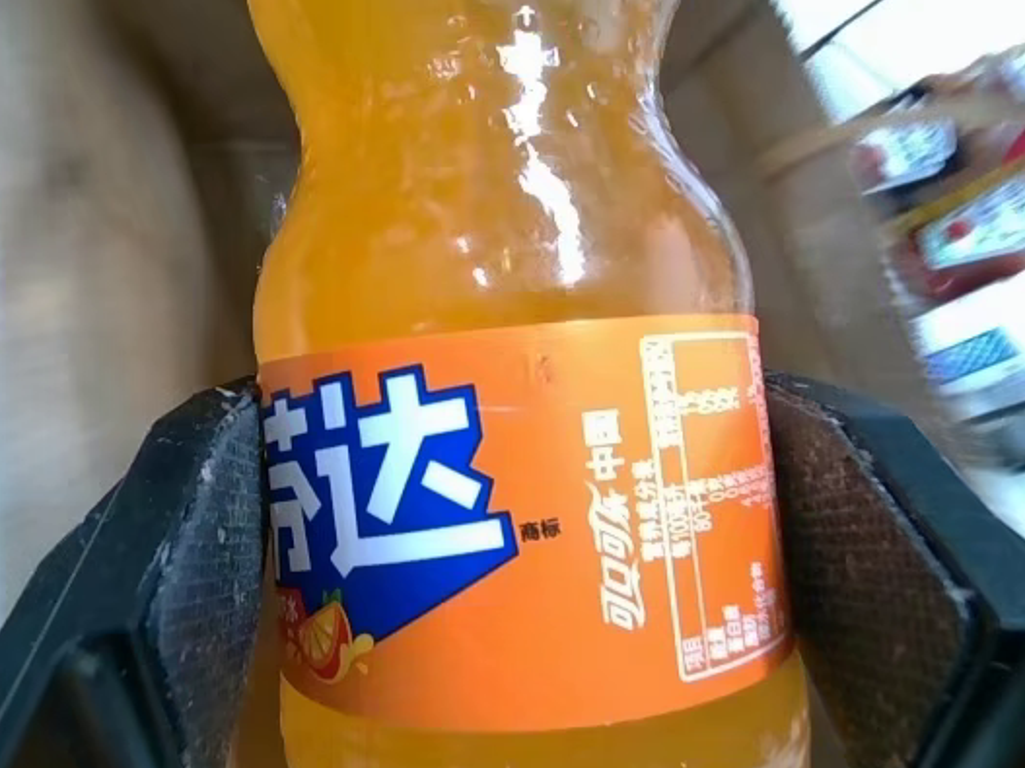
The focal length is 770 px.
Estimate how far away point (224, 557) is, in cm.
7.6
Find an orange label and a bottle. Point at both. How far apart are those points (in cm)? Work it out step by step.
Orange label: pixel (526, 531), depth: about 7.0 cm
Bottle: pixel (500, 249), depth: about 7.8 cm
Offset across the image: about 2.6 cm
Depth offset = 7.8 - 7.0 = 0.8 cm
Total distance = sqrt(offset across the image^2 + depth offset^2) = sqrt(2.6^2 + 0.8^2) = 2.7 cm
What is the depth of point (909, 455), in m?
0.07
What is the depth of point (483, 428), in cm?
7.1
